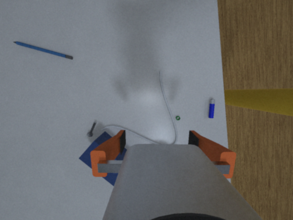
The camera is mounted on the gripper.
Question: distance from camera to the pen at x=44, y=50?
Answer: 250 millimeters

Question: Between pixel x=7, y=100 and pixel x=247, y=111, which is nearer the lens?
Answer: pixel x=7, y=100

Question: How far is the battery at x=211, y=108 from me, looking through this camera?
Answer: 255 millimeters

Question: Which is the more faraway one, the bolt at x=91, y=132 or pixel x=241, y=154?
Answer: pixel x=241, y=154

